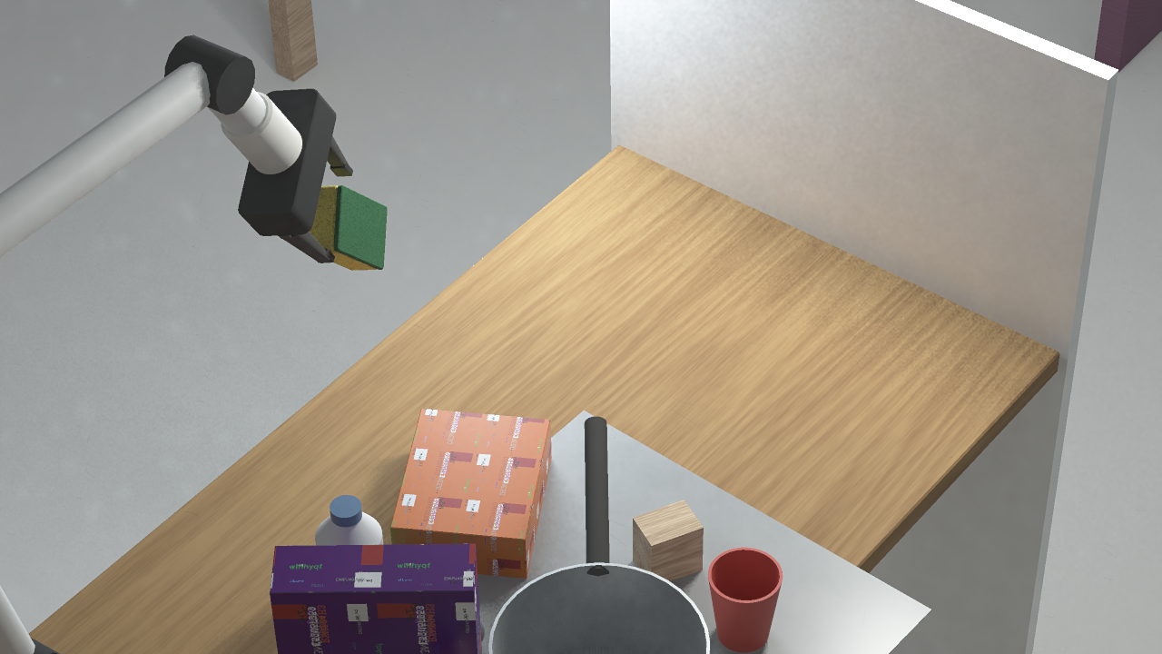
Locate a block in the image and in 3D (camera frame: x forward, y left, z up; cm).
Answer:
[668,541], at (262.6, -8.5, -20.7)

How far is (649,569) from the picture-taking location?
264.6 cm

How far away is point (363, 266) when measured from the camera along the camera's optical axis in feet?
8.79

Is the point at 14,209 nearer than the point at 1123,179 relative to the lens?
Yes

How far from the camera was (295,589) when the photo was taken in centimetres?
237.8

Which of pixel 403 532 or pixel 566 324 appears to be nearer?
pixel 403 532

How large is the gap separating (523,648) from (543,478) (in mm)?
235

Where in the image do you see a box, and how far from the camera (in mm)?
[476, 487], 2686 mm

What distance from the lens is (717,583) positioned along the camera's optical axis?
2.59m

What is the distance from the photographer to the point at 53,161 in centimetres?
226.0

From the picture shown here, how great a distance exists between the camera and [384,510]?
9.001ft

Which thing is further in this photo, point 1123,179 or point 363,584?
point 1123,179

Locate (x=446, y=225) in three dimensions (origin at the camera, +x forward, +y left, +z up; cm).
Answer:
(439.5, 21.8, 16.3)

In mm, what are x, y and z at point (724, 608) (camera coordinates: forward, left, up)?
(2552, -135, -263)

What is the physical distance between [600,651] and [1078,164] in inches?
27.09

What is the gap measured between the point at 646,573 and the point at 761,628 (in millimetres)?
134

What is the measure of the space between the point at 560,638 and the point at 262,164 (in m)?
0.53

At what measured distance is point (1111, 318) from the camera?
420.8cm

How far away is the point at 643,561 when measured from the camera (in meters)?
2.66
